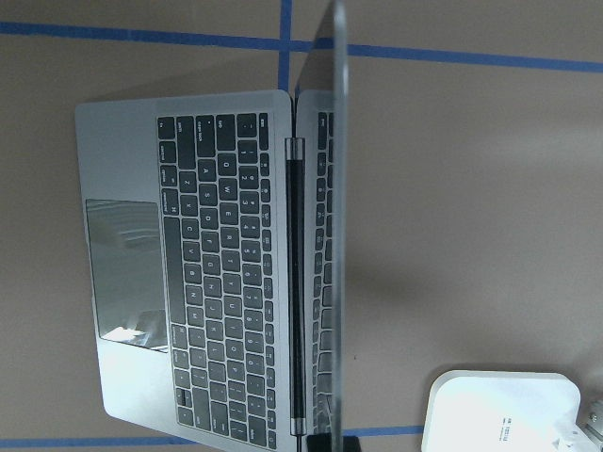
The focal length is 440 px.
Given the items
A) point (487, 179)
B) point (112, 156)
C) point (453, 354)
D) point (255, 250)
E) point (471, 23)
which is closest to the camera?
point (255, 250)

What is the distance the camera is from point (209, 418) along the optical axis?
39.5cm

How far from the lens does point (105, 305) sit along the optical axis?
0.401 metres

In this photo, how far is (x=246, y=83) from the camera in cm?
39.5

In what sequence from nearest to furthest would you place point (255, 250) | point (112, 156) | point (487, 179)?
point (255, 250), point (112, 156), point (487, 179)

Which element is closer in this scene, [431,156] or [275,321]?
[275,321]

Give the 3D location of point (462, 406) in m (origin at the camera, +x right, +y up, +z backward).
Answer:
(0.172, -0.191, -0.467)

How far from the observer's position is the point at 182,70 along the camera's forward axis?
0.387m

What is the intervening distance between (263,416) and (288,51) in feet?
1.057

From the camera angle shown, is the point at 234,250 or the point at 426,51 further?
the point at 426,51

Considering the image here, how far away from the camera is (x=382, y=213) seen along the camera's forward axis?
429 millimetres

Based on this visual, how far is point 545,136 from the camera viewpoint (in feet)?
1.410

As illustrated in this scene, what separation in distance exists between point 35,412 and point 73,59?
0.343m

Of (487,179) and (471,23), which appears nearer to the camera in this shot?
(471,23)

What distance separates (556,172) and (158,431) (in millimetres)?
479

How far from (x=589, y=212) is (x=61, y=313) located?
0.537 metres

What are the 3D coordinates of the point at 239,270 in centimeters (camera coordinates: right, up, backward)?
(-5.0, -3.5, -35.2)

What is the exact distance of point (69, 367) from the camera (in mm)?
430

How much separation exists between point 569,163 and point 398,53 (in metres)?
0.208

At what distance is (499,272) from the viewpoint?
0.454m

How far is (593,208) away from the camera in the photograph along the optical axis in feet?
1.475

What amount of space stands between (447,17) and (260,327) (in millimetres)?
323

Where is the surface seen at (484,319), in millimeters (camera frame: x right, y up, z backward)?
(194, -97, -463)
